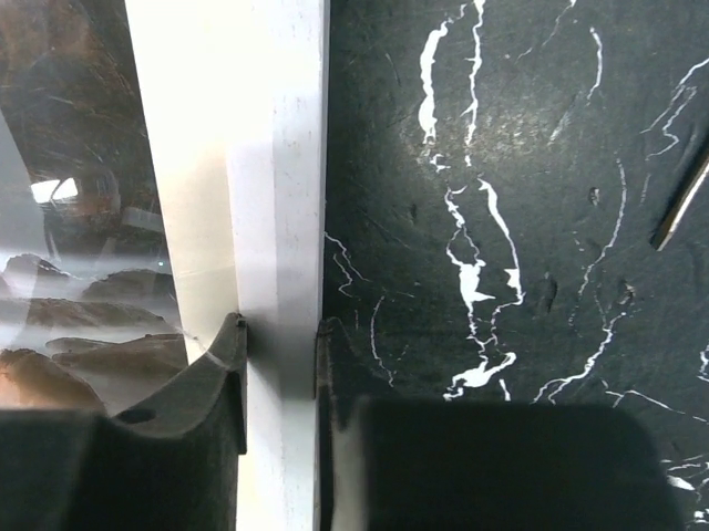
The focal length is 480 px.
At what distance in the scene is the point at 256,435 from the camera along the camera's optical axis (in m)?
0.17

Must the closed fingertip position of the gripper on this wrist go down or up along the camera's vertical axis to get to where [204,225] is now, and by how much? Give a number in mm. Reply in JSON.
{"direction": "up", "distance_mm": 31}

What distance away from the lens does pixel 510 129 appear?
125mm

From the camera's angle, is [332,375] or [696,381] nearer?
[332,375]

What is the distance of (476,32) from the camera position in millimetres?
113

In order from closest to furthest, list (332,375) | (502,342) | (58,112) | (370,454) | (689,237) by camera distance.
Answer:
(370,454) → (332,375) → (58,112) → (689,237) → (502,342)

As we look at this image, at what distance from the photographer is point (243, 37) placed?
0.352 feet

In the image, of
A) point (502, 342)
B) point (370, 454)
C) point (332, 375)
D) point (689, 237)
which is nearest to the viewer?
point (370, 454)

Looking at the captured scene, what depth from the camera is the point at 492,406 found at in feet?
0.11

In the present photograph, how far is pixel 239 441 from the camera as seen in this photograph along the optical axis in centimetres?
11.1

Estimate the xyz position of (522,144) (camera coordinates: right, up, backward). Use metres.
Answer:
(0.043, 0.031, -0.127)

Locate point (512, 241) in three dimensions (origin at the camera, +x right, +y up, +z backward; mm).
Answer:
(45, 7, -141)

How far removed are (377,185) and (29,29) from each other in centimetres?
9.3

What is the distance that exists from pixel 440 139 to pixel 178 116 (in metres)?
0.07

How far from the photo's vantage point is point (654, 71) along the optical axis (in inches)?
4.64

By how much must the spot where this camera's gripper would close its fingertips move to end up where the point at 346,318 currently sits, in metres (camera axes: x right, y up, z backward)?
(0.018, 0.002, -0.009)

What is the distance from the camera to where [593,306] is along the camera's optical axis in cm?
15.4

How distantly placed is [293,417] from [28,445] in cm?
13.3

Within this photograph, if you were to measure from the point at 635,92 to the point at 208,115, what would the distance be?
10.3 cm

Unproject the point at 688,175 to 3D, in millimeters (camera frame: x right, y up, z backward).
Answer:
(86, 23, -132)

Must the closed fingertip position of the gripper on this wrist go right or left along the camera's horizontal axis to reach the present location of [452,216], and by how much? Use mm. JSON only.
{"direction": "right", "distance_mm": 48}

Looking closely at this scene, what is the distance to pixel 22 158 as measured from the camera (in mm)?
122

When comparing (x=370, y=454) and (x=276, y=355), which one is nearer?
(x=370, y=454)

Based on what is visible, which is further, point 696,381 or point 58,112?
point 696,381

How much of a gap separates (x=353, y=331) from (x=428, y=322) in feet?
0.08

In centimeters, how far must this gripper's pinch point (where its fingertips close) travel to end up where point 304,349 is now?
0.8

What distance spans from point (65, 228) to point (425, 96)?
107mm
